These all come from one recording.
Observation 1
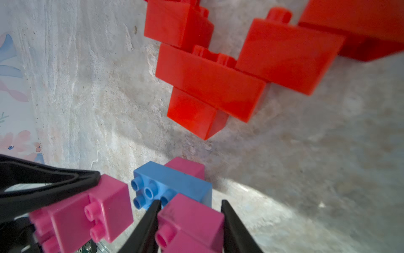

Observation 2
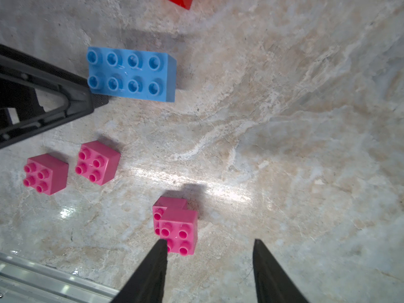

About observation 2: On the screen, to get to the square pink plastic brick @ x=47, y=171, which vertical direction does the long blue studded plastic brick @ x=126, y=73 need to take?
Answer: Down.
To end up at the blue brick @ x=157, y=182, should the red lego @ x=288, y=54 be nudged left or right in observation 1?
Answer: Left.
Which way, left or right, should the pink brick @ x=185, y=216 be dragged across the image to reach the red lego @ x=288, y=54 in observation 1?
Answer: Right.
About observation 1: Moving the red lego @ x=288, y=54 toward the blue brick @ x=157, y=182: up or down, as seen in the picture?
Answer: Down.
